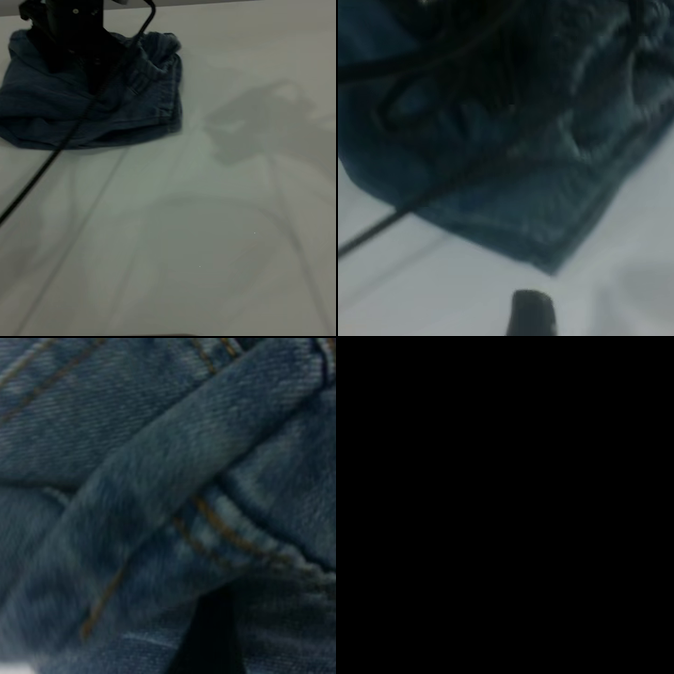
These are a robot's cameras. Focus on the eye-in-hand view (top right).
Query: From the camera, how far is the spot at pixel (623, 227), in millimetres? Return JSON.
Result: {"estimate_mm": 414}
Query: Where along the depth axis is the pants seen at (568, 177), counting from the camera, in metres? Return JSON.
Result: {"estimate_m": 0.417}
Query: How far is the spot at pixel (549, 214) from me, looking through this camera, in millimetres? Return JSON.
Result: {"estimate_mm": 414}
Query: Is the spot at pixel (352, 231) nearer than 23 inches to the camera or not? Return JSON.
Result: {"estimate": true}
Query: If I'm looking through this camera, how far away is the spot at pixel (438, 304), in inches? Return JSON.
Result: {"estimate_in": 16.5}
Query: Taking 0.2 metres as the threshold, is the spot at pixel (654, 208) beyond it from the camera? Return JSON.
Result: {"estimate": true}
